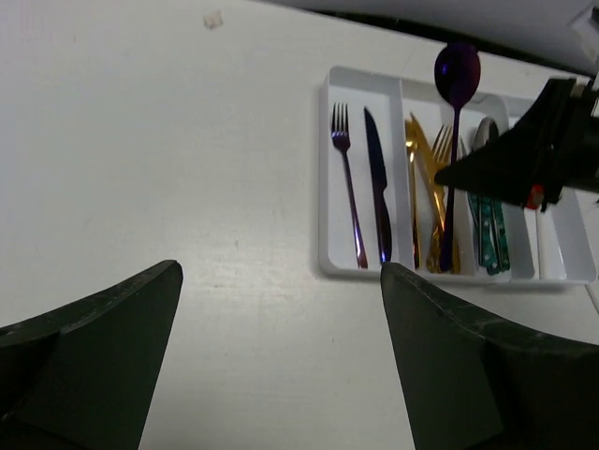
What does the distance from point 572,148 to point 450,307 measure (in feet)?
0.810

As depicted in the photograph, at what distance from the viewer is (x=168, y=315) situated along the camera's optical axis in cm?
13.7

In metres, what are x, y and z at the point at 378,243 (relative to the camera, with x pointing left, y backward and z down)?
(-0.104, -0.445, 0.018)

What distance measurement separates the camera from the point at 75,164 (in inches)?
15.54

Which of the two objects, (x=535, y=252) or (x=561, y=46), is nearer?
(x=535, y=252)

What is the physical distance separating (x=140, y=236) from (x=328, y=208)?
0.206m

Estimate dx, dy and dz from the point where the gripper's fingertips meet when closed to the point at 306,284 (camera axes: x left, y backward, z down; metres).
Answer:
(-0.021, -0.264, 0.046)

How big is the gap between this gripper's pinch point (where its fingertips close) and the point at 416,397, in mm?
67

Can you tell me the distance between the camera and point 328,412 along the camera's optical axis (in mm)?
379

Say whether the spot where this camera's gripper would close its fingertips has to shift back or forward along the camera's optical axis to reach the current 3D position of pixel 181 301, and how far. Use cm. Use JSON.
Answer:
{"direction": "forward", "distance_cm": 23.0}

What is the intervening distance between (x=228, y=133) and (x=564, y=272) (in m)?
0.484

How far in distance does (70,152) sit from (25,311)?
0.171m

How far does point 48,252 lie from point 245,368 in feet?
0.754

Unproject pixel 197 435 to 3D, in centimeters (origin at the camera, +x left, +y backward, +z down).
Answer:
(9.1, -34.7, 19.7)

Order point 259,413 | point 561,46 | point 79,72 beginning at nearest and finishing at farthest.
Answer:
point 259,413
point 79,72
point 561,46

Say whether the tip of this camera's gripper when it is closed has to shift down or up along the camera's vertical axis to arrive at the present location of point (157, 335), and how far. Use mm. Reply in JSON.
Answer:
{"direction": "down", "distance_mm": 20}

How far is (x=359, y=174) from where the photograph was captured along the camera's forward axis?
1.534 feet

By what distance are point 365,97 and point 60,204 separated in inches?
15.59

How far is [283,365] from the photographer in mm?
383

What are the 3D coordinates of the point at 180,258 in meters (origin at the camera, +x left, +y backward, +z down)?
(0.120, -0.391, 0.032)

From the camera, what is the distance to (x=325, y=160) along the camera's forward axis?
44.3cm

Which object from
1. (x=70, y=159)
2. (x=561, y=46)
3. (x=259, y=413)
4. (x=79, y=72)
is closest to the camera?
(x=259, y=413)

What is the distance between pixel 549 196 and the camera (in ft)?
0.914

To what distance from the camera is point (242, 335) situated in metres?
0.383

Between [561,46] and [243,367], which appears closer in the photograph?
[243,367]

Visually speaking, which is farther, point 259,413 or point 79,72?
point 79,72

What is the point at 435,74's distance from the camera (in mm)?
333
